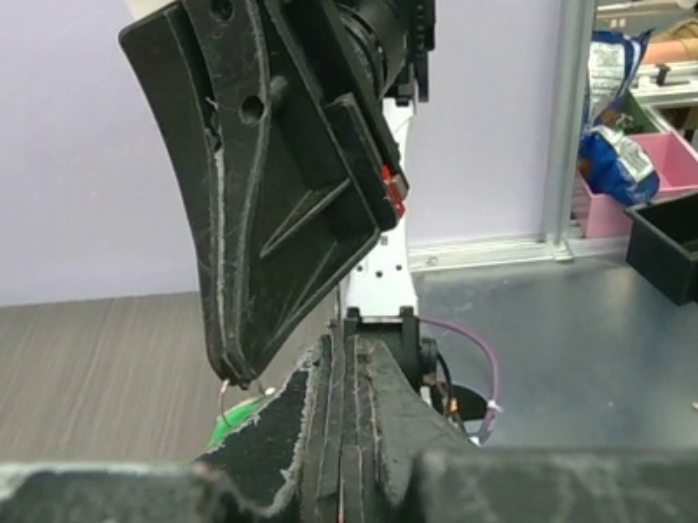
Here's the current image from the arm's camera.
Please compare the point at (487, 213) and the point at (299, 138) and say which is nearer to the camera.
I'd say the point at (299, 138).
Which is at a greater distance from the camera, the point at (110, 25) or the point at (470, 152)?
That's the point at (470, 152).
closer to camera: the point at (91, 115) or the point at (643, 84)?
The point at (91, 115) is nearer.
How far does the point at (213, 250) lie from the point of view of this shot? Give it in millimetres. Roughly is fine.
About 205 millimetres from the camera.
